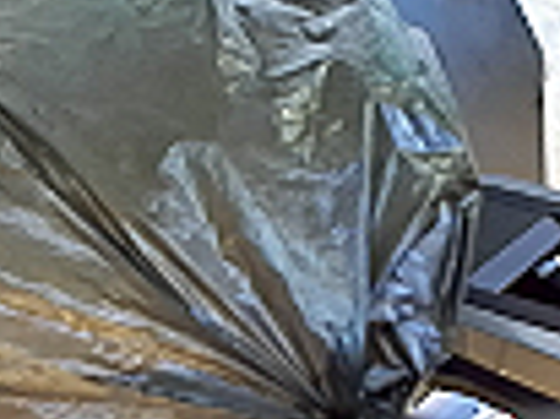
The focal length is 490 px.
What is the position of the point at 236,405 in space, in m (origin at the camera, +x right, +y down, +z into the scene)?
(-0.011, 0.048, 0.121)

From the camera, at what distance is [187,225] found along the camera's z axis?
127 millimetres

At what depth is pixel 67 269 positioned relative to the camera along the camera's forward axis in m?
0.126

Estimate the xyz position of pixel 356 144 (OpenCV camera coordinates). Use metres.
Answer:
(0.021, -0.018, 0.139)

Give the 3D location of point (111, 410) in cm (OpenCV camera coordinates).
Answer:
(-4.2, 5.1, 12.2)

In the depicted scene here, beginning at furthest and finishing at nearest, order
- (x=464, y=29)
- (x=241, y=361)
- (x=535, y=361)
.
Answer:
(x=464, y=29), (x=535, y=361), (x=241, y=361)

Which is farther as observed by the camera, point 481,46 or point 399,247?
point 481,46

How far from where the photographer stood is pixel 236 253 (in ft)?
0.411

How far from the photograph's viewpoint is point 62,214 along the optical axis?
0.131 m

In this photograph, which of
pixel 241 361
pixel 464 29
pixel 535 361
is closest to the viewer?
pixel 241 361

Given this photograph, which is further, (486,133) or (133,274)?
(486,133)

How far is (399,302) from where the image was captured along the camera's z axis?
13.5cm

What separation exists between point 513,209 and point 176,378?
0.775 ft

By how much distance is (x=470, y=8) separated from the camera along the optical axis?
1.702 ft

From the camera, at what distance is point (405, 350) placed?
0.438ft

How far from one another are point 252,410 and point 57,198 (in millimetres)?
77

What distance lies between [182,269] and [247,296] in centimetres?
1.8

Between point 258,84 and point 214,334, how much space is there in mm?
73

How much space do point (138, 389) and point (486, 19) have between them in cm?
54.0

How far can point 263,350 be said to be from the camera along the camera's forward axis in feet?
0.396

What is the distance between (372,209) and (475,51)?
1.482 ft

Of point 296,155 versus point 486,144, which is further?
point 486,144

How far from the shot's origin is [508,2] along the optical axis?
1.800 ft
